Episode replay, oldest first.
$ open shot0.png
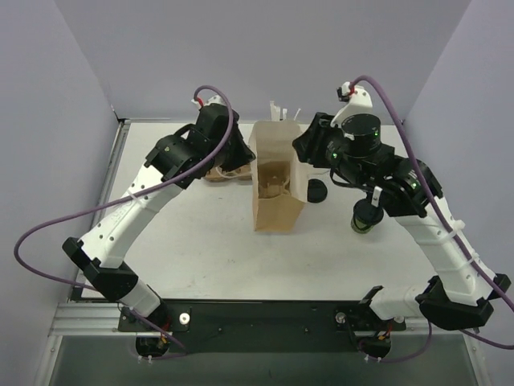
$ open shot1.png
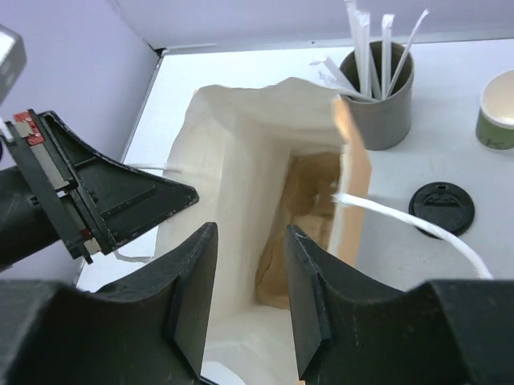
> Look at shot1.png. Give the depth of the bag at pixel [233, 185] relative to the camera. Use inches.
12.5 inches
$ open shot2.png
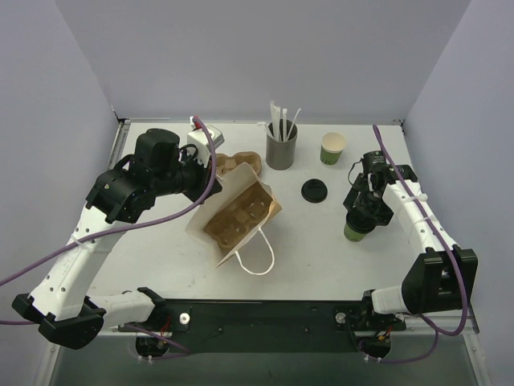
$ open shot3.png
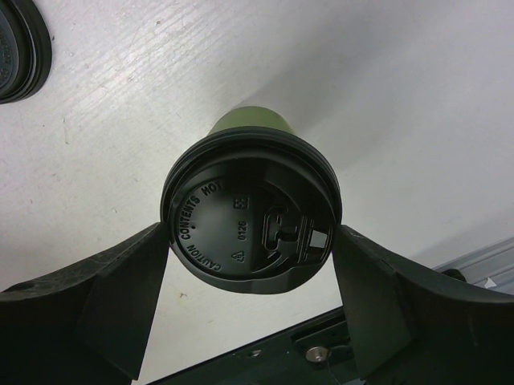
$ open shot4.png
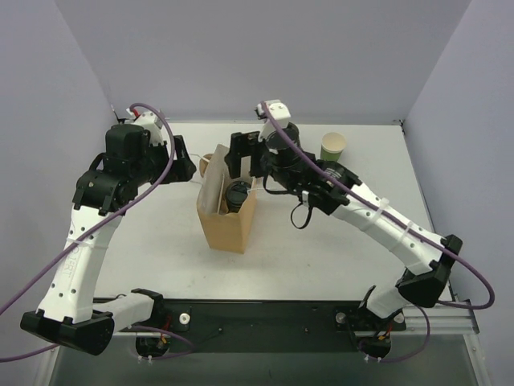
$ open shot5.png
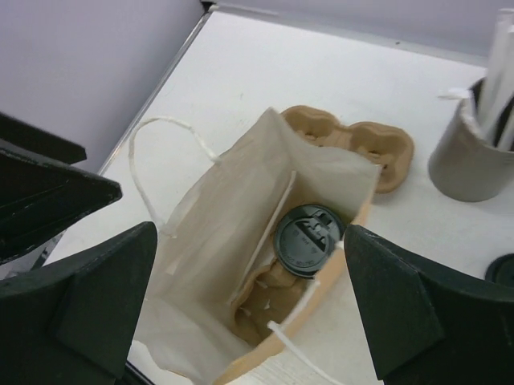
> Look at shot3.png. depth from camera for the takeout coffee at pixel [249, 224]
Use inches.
5.7 inches
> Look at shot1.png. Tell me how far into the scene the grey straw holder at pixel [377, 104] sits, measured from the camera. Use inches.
17.1 inches
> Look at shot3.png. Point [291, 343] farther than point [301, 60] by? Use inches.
6.0 inches
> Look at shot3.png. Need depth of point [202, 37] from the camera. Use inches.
8.4 inches
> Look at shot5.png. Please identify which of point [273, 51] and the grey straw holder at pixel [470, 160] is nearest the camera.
the grey straw holder at pixel [470, 160]
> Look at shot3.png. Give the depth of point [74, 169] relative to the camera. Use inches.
10.2 inches
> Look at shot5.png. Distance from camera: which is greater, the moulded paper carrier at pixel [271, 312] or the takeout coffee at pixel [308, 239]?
the moulded paper carrier
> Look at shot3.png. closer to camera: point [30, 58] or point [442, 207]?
point [30, 58]
